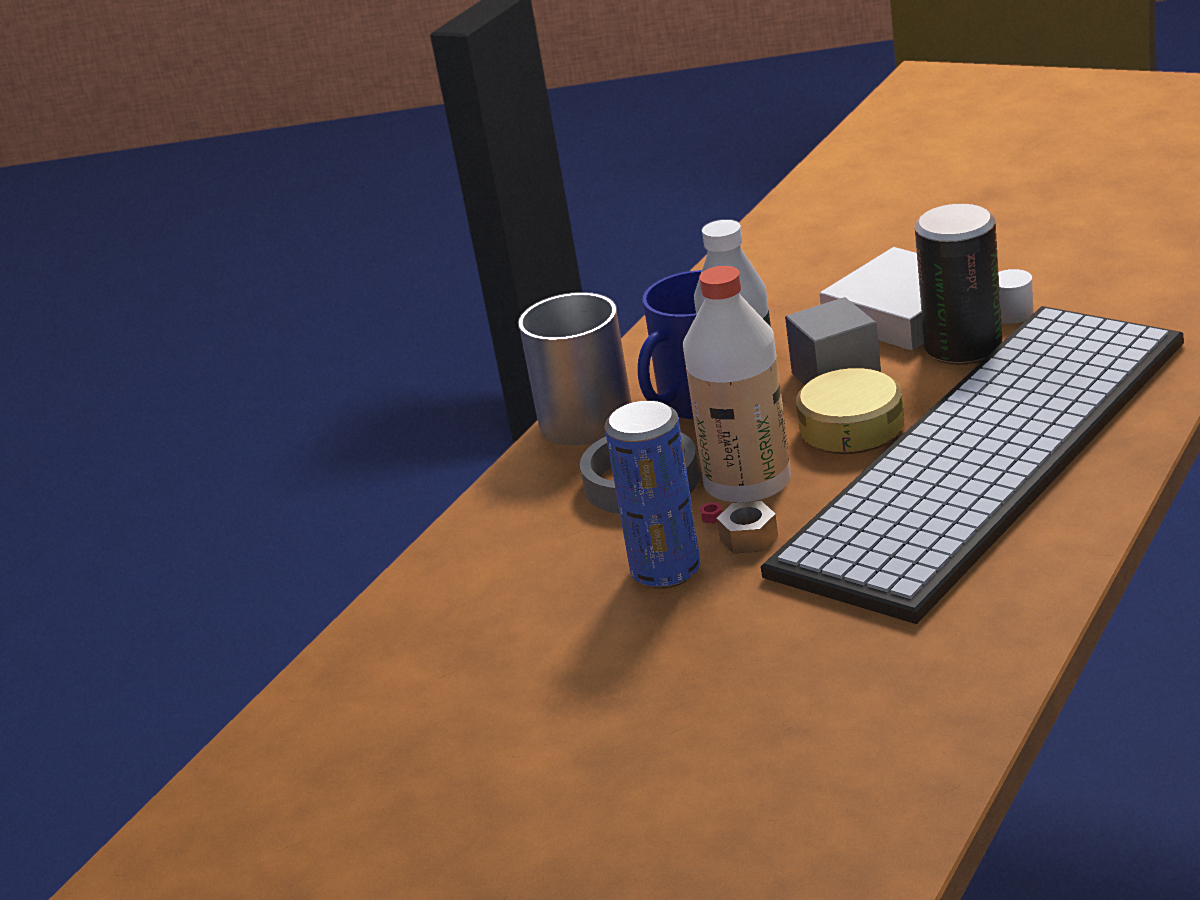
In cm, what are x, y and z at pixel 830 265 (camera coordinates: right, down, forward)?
(21.8, -17.4, 189.1)

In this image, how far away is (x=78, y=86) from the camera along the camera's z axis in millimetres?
4844

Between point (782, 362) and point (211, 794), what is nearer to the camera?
point (211, 794)

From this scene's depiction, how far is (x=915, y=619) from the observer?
4.545 feet

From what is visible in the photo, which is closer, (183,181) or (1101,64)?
(1101,64)

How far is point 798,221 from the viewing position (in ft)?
6.51

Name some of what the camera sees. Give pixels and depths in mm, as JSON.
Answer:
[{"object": "can", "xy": [653, 493], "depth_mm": 1428}, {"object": "bottle", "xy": [735, 394], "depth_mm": 1509}]

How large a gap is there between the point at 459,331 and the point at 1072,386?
2.28 meters

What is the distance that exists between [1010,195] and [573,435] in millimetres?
568

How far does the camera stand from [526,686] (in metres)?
1.40

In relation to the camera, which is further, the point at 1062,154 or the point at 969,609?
the point at 1062,154

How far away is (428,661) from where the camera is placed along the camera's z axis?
1.44m

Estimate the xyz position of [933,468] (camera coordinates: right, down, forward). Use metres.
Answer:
(0.255, 0.014, 1.528)

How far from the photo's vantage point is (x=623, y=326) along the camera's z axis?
3692mm

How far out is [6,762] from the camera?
9.272 ft

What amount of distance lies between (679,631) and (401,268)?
8.943 feet

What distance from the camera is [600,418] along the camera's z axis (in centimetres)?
166.3

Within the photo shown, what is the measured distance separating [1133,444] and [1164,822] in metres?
0.97
